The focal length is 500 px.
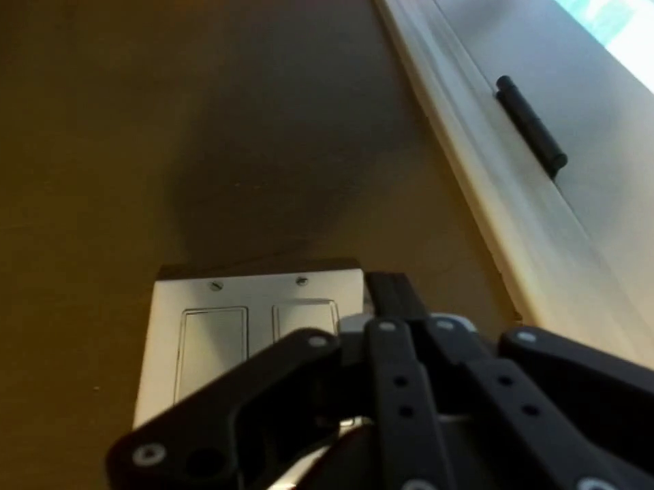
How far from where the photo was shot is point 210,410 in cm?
9.6

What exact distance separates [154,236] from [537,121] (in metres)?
0.275

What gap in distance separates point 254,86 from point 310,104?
0.185 feet

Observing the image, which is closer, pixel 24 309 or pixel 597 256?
pixel 24 309

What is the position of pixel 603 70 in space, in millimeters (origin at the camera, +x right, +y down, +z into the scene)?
(247, -157, 464)

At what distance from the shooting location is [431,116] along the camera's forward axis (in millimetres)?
386

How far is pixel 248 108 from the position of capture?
0.398 meters

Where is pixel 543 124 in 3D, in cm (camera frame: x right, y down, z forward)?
(15.2, -8.5, 36.2)

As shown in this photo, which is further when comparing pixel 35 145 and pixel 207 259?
pixel 35 145

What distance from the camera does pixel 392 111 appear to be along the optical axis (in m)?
0.396

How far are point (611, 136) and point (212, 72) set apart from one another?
326mm

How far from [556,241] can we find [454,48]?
0.251m

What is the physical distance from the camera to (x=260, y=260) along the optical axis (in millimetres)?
288

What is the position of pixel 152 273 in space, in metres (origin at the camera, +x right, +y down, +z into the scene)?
(-0.099, 0.017, 0.280)

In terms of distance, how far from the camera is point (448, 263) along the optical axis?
0.289 metres

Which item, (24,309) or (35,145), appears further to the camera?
(35,145)

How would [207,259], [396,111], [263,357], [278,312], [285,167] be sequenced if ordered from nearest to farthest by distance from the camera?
[263,357], [278,312], [207,259], [285,167], [396,111]

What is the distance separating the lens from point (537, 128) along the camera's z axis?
1.180ft

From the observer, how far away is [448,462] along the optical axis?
0.251ft

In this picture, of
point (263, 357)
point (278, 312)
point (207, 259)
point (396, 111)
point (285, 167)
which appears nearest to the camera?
point (263, 357)

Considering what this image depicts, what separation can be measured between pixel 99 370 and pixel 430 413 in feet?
0.655

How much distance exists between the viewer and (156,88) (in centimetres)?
42.0

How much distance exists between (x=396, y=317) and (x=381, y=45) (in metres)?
0.400
